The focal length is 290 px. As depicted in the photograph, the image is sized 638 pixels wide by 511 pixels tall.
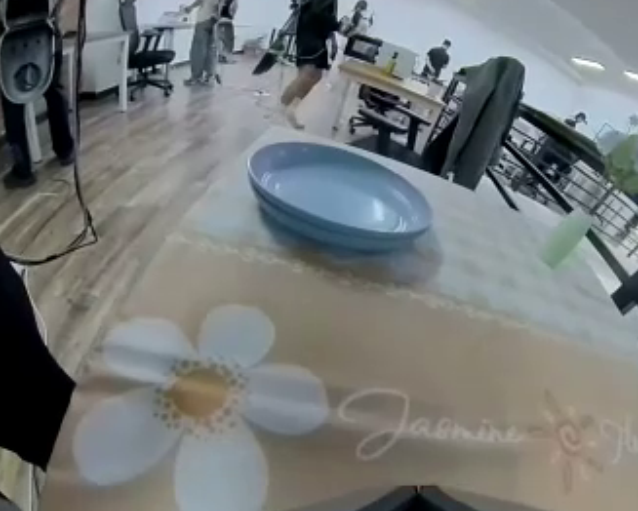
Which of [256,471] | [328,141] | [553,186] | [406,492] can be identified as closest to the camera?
[406,492]

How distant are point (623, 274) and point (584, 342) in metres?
0.454

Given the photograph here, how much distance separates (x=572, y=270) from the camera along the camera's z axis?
496 millimetres

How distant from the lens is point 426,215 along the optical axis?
0.408 m

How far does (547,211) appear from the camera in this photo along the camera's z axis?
3.284 m

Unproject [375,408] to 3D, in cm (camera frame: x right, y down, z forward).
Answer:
(3.9, 11.8, 20.7)

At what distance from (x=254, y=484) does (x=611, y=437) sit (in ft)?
1.290

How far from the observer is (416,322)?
288mm

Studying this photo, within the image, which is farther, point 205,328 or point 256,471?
point 205,328

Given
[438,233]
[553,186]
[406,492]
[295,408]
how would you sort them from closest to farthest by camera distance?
[406,492]
[295,408]
[438,233]
[553,186]

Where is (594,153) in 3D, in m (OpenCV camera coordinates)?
(0.844, -0.414, 0.718)

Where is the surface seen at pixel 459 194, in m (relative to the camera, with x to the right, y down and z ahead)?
(0.300, -0.151, 0.623)

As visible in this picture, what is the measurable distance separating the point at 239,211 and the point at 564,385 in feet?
1.500

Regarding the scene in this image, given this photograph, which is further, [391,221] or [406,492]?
[391,221]

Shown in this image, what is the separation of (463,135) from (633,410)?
1265 millimetres

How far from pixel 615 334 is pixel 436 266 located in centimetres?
40.0

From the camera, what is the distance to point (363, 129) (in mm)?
3529

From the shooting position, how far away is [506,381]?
24.1cm

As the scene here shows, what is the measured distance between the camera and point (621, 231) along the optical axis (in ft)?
10.559

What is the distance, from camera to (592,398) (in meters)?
0.230

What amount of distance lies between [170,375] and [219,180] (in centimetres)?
29.9

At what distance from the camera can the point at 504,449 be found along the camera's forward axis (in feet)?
0.592

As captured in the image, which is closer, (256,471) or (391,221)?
(256,471)
